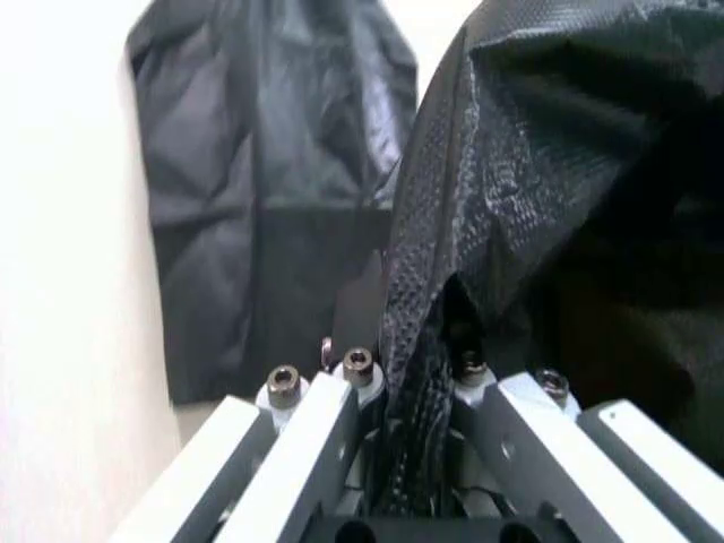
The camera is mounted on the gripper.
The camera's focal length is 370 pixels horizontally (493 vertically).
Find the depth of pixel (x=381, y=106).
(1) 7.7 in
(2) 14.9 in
(2)
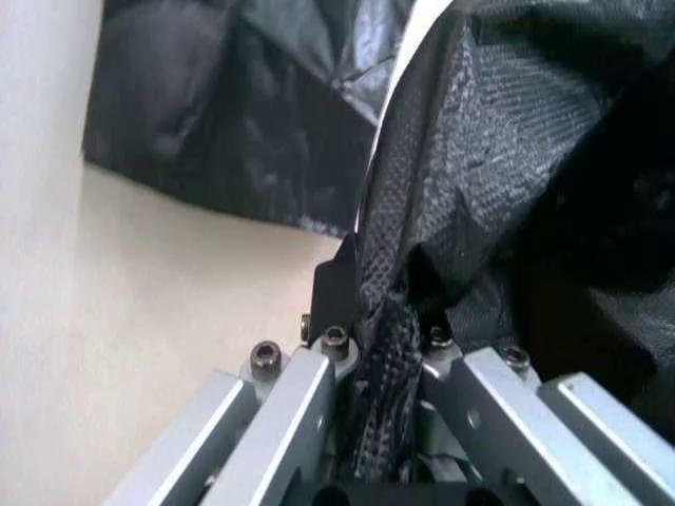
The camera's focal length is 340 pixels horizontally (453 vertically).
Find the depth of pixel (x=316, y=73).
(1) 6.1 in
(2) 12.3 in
(2)
